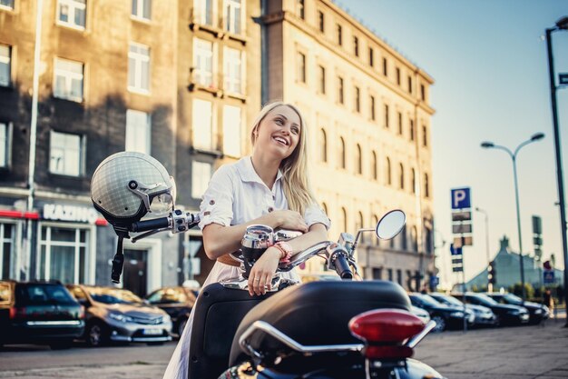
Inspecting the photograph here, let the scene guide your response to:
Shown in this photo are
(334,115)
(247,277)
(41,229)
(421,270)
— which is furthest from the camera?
(421,270)

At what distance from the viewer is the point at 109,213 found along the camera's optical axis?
2.75 metres

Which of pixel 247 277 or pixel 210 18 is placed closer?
pixel 247 277

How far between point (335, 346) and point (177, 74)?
3590 centimetres

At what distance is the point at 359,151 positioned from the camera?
181 ft

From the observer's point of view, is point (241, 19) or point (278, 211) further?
point (241, 19)

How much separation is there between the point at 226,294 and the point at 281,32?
42.0 m

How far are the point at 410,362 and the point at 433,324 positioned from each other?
16 cm

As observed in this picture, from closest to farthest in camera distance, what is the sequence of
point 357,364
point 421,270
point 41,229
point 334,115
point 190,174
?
point 357,364
point 41,229
point 190,174
point 334,115
point 421,270

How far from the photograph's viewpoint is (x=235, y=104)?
40.1m

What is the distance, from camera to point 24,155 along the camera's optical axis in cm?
2936

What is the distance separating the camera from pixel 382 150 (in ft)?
194

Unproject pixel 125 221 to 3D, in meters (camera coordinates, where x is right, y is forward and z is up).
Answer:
(-0.57, 2.77, -0.11)

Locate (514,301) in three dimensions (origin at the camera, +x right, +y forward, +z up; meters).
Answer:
(11.59, 38.66, -5.62)

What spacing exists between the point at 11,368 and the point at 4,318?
18.3 feet

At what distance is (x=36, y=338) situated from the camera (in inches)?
720

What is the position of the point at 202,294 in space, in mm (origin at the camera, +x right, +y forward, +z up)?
(-296, 2795, -383)

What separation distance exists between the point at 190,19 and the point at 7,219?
1459 centimetres

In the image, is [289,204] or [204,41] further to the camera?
[204,41]

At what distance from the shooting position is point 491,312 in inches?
1329

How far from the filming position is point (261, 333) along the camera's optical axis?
81.7 inches

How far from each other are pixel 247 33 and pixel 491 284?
82.1 ft

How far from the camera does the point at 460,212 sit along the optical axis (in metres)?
21.4
